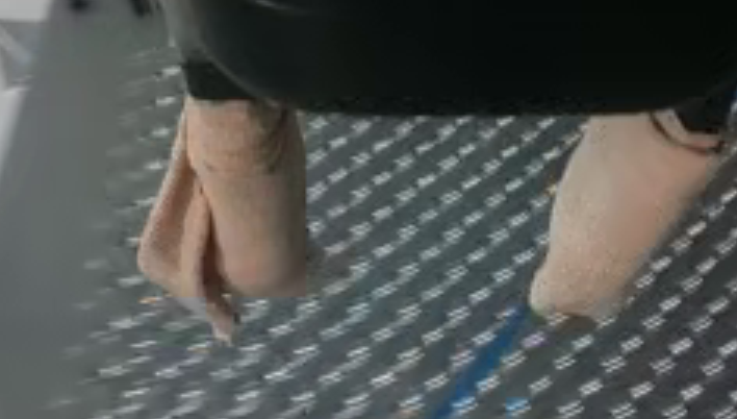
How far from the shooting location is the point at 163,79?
1.491ft

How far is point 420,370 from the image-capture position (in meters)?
0.366

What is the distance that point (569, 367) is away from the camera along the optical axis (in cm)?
37.3

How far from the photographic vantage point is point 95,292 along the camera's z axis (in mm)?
375

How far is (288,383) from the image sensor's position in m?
0.357

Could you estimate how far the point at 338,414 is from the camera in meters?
0.351

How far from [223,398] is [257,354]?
22mm

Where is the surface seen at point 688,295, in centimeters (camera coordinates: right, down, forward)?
(13.5, 3.6, 40.0)

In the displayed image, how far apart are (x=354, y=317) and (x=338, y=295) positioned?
0.039 ft

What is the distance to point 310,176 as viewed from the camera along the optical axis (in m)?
0.424

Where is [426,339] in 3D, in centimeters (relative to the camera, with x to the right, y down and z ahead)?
(2.3, 5.1, 37.5)

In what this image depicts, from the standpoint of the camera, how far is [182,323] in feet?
1.211

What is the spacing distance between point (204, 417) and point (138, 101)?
16.6 centimetres

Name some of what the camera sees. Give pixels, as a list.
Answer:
- cable (441, 414)

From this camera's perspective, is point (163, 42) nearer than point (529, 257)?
No

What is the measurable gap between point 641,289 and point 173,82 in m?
0.235

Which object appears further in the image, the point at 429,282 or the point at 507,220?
the point at 507,220

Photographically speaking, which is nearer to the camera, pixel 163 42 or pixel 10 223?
pixel 10 223
